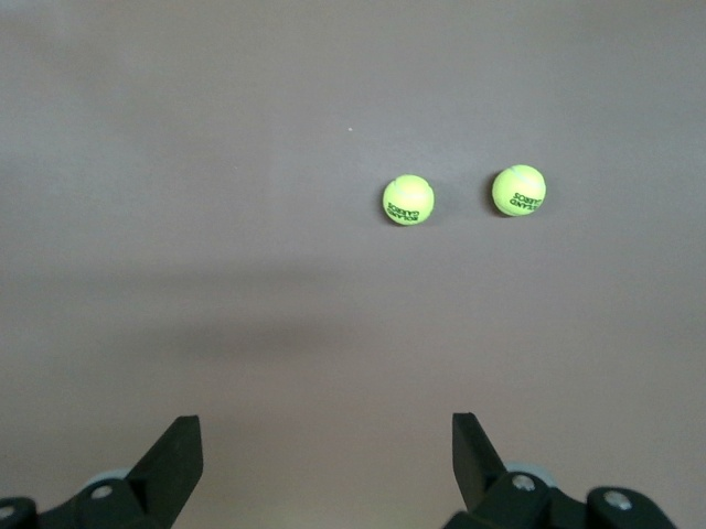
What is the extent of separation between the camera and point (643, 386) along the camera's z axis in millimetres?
653

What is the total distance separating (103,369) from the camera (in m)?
0.629

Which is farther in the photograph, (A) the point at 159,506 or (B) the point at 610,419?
(B) the point at 610,419

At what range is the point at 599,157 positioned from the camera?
611 millimetres

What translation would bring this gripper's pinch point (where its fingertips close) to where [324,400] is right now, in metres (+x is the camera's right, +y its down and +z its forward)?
(-0.035, 0.143, 0.479)

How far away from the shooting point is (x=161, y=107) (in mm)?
589

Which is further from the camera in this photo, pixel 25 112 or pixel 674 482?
pixel 674 482

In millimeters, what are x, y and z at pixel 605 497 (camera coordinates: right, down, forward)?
(57, 53, 97)

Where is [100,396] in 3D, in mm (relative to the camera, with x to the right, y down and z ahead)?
(-381, 195, 634)

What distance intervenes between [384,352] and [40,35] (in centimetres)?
64.8

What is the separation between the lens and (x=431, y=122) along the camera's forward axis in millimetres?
601

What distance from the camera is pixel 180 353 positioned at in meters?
0.629

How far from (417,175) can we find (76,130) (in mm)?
482

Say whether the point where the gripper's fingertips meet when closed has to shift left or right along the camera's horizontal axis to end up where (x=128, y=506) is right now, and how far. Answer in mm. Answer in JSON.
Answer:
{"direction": "left", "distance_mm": 42}

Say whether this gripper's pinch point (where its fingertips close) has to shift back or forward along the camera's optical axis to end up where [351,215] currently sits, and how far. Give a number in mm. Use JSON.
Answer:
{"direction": "forward", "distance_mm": 449}

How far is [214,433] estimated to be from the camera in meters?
0.644

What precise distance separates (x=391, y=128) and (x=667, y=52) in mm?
403

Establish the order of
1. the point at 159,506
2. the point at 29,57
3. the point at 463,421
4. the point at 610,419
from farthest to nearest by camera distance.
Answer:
the point at 610,419, the point at 29,57, the point at 463,421, the point at 159,506

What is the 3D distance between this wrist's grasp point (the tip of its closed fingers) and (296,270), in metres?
0.465

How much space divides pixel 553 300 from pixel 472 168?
0.231 m

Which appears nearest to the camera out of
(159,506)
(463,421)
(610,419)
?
(159,506)

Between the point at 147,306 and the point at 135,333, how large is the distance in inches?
1.75

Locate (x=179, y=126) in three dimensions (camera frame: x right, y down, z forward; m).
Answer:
(-0.246, -0.196, 0.592)

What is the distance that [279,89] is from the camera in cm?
59.0

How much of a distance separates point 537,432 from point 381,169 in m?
0.469

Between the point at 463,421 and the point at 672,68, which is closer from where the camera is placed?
the point at 463,421

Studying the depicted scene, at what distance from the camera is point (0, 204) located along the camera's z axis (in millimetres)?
599
